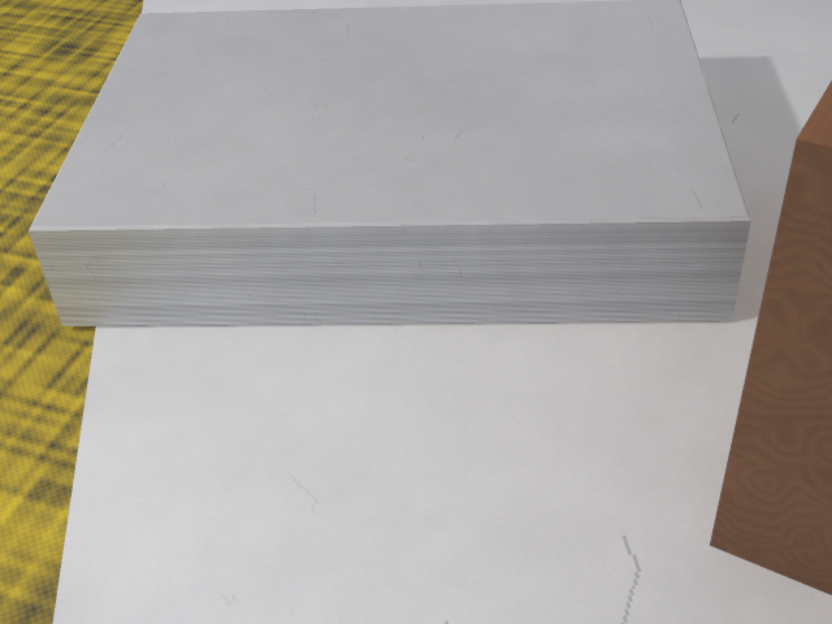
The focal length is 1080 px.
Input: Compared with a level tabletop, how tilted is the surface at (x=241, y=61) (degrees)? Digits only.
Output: 0
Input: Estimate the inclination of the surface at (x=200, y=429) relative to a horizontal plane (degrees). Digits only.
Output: 0
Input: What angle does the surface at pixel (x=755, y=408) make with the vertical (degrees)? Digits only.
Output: 0
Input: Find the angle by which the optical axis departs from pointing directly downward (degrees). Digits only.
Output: 49
